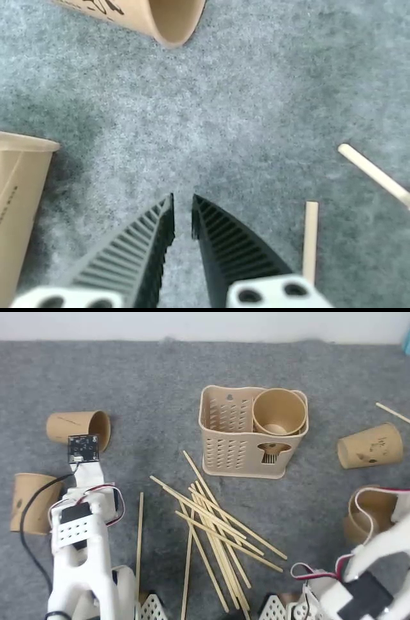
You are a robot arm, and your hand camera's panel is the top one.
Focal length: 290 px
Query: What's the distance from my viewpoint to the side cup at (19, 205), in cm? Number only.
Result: 12.4
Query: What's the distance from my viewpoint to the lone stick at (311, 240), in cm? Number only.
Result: 14.3
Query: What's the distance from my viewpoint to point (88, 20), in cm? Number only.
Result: 16.9
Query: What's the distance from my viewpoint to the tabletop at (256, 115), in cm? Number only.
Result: 15.5
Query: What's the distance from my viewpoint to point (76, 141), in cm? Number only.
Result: 16.1
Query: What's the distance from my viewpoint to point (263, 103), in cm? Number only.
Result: 15.5
